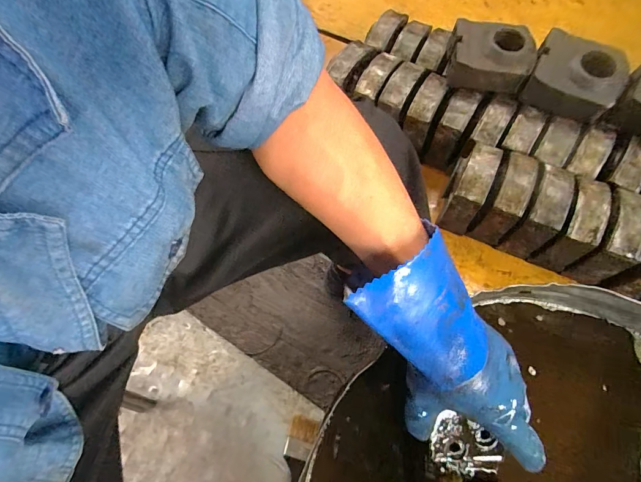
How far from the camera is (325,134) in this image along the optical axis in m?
0.277

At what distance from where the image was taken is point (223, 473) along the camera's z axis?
0.690 metres

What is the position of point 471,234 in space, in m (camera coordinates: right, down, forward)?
(0.382, -0.016, 0.885)

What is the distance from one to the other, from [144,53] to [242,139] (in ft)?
0.332

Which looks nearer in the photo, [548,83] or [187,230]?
[187,230]

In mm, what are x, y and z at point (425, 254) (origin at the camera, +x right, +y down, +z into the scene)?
(79, 10, 264)

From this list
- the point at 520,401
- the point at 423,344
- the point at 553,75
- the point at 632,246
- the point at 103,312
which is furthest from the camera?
the point at 553,75

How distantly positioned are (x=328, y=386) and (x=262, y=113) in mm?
629

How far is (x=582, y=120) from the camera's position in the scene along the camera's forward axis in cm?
79.7

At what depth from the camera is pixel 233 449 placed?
2.303ft

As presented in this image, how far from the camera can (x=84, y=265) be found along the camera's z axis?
0.688 feet

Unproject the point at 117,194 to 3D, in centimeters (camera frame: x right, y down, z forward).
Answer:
(-12.1, -2.8, 20.8)

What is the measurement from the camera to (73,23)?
0.550 feet

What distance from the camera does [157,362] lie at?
78.4 cm

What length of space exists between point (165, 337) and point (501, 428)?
722 mm

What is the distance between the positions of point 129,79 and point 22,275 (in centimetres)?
11.7

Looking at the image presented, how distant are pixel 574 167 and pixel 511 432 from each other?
2.282 ft

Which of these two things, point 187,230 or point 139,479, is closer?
point 187,230

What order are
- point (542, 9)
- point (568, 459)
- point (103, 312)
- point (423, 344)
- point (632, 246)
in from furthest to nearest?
point (542, 9) → point (632, 246) → point (568, 459) → point (423, 344) → point (103, 312)

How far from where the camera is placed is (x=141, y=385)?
30.22 inches

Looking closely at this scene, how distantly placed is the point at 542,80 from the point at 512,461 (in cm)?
79.2

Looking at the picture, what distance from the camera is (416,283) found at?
10.28 inches

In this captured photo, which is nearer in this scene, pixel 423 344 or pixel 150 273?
pixel 150 273
